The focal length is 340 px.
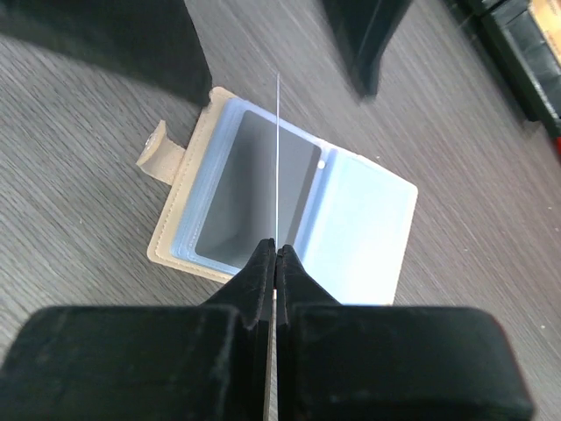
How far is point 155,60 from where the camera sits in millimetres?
97

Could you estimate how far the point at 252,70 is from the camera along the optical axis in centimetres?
21.0

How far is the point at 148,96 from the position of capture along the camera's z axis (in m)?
0.184

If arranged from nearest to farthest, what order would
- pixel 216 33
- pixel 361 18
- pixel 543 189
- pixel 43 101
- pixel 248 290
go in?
pixel 361 18
pixel 248 290
pixel 43 101
pixel 216 33
pixel 543 189

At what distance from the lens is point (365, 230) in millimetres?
220

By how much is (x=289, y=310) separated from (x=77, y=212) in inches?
5.40

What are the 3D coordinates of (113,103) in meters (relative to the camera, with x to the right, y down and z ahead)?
(-0.087, -0.056, 0.177)

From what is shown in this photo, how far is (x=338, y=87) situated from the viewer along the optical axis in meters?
0.234

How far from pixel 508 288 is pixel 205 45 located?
294 millimetres

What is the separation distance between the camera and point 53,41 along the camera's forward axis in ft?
0.266

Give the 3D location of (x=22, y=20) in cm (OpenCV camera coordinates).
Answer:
(-5.6, -4.1, 7.4)

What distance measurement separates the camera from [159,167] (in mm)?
180

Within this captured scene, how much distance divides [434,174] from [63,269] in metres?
0.247

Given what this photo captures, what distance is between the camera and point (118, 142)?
6.94 inches

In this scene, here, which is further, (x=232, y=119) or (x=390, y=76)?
(x=390, y=76)

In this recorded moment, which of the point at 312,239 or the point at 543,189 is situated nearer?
the point at 312,239

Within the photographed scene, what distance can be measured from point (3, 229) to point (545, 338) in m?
0.395
